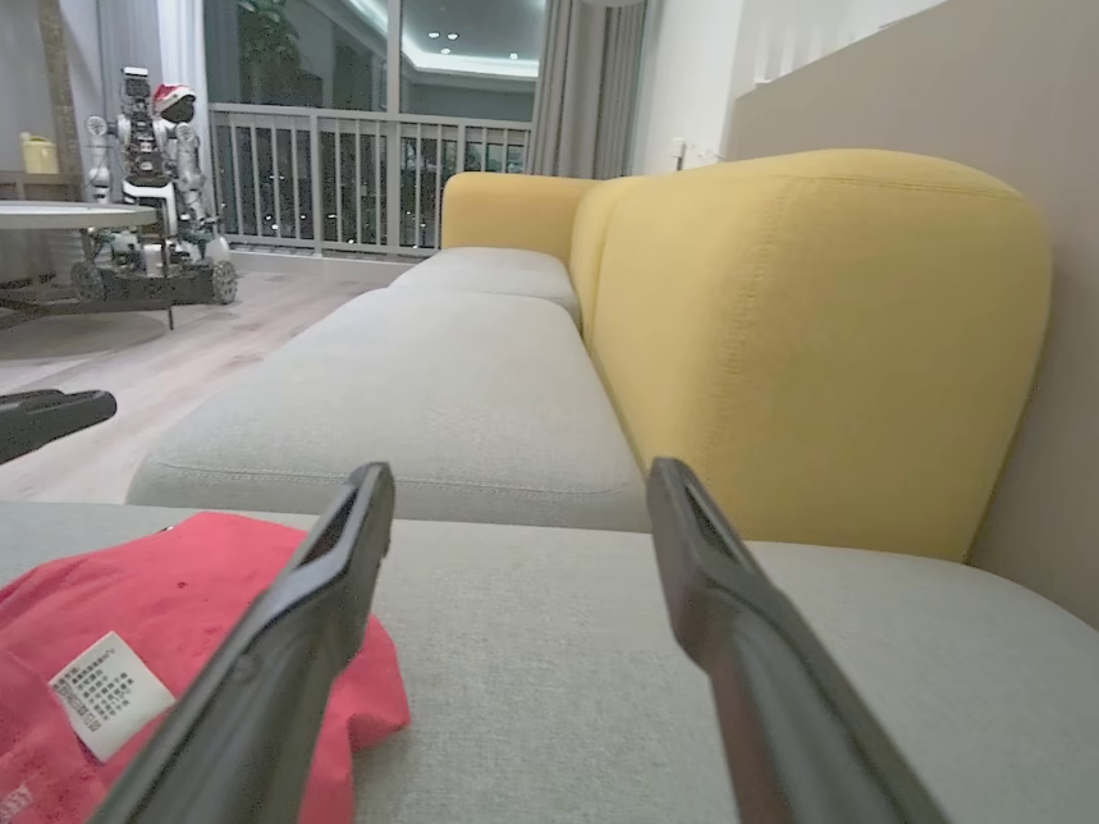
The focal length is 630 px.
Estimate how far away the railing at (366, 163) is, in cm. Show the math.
Real size ≈ 83.9 cm
Opposite edges: (361, 253), (370, 112)
Size in the image = √((370 - 361)² + (253 - 112)²) = 141 px
Distance from the camera = focal length · real size / size in the image = 630 · 83.9 / 141 = 374.9 cm
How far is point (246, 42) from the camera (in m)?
3.775
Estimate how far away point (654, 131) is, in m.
2.858
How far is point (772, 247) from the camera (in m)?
0.554
